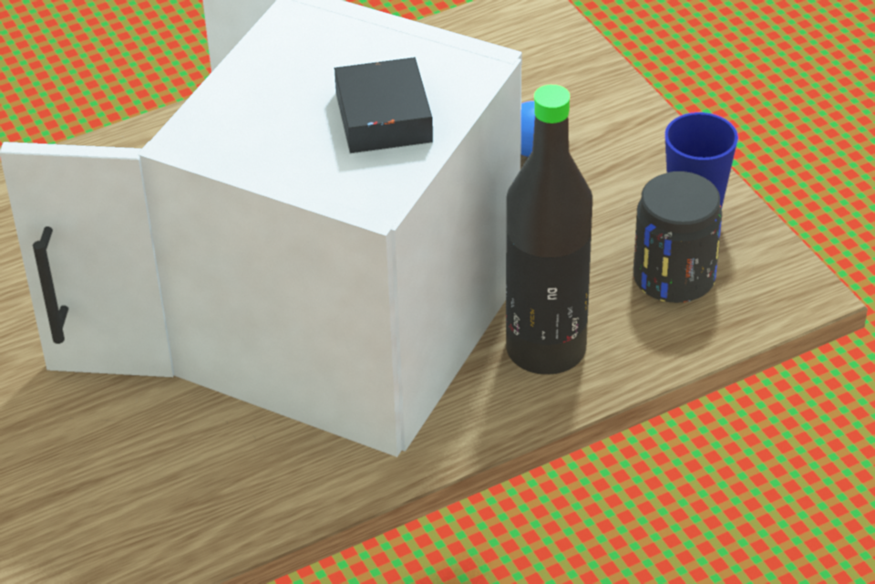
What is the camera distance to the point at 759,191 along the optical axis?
10.983ft

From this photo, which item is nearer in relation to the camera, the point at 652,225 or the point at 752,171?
the point at 652,225

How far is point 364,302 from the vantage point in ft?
5.761

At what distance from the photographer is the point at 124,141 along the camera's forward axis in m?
2.195

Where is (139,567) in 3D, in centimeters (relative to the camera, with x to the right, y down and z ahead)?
(-25.4, 23.5, 179.5)

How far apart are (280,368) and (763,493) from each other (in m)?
1.209

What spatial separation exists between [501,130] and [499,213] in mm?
96

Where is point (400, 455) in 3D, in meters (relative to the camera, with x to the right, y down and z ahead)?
(-0.033, 0.146, 1.879)

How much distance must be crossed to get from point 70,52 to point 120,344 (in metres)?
1.809

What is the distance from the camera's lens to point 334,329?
5.902 feet

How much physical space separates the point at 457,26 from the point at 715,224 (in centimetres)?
49.5

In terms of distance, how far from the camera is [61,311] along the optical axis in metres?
1.889

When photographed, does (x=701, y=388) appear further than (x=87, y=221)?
Yes

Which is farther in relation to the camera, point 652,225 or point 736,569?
point 736,569

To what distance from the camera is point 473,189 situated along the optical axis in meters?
1.835

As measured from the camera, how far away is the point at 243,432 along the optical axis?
1.903 metres

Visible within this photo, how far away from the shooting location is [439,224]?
70.26 inches
